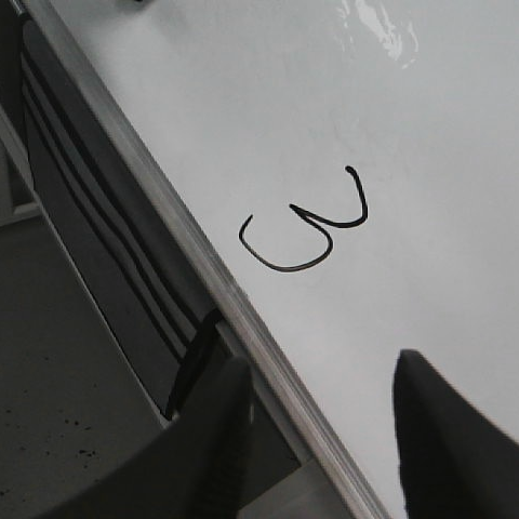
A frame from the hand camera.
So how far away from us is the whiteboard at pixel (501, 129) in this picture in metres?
About 0.266 m.
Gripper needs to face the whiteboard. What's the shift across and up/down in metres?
0.088 m right; 0.033 m up.
